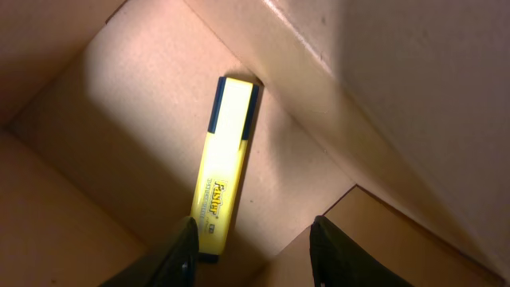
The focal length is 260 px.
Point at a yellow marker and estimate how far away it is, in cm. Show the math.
Location: (236, 92)
Edge pixels: (202, 253), (239, 81)
Apparent size = √((239 - 202)² + (253 - 81)²) = 176 px
Actual size ≈ 10.7 cm
Depth = focal length × actual size / apparent size = 260 × 10.7 / 176 = 15.8 cm
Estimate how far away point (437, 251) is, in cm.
10.4
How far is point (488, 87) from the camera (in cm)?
6.9
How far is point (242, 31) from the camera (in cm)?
9.9
